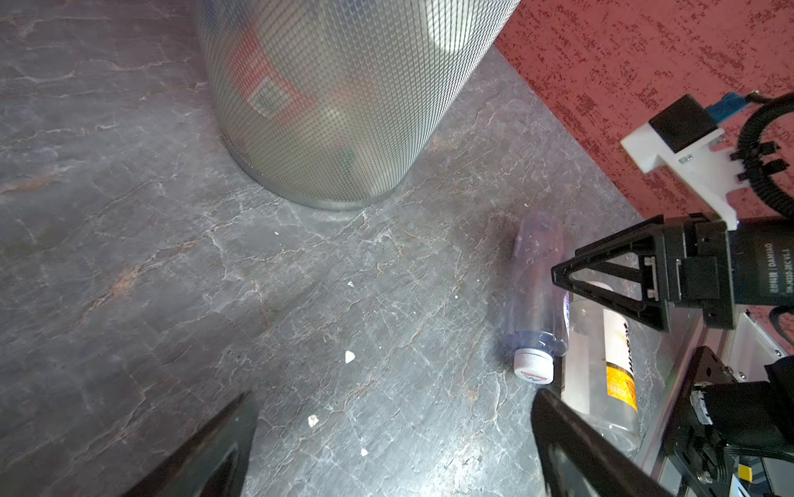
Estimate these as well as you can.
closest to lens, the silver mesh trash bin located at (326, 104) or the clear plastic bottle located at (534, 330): The silver mesh trash bin
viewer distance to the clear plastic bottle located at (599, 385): 24.9 centimetres
